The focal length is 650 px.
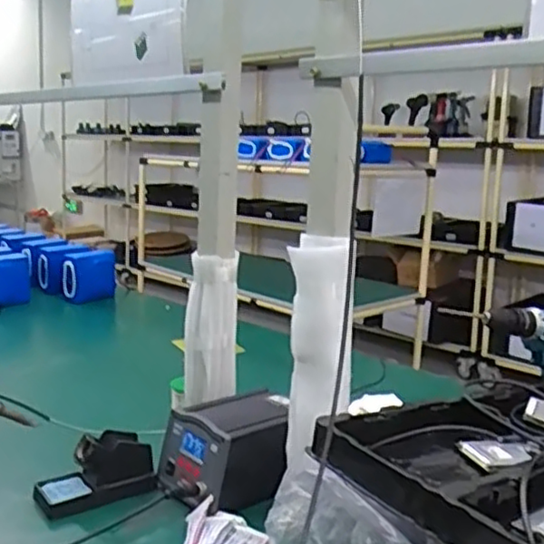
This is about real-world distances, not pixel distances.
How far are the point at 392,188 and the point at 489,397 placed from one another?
59.42 inches

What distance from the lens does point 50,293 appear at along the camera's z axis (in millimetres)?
1818

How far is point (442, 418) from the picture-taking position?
77.6 centimetres

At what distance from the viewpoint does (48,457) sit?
3.142 feet

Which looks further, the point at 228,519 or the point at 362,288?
the point at 362,288

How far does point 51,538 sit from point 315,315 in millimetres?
406

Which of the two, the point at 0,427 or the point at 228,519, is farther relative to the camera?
the point at 0,427

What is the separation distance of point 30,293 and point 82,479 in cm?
106.2

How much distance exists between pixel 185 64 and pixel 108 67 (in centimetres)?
14.5

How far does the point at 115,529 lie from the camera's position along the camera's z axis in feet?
2.472

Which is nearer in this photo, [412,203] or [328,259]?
[328,259]

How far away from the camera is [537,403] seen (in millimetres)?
844

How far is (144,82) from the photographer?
996 mm

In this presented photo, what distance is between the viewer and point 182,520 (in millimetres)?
795

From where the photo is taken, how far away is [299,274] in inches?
30.61

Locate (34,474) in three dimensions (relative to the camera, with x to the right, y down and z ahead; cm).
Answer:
(-33.8, 28.8, 91.7)

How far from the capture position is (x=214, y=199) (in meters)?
0.924

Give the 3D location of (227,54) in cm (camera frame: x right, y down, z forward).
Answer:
(-6.2, -30.3, 88.6)

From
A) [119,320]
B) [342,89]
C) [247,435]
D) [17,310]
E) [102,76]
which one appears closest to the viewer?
[342,89]

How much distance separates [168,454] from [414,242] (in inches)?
68.25

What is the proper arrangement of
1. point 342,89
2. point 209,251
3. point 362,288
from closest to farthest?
point 342,89
point 209,251
point 362,288

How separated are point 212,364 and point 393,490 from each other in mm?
377

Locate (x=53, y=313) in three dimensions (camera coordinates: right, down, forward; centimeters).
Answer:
(-61.4, 11.6, 179.5)
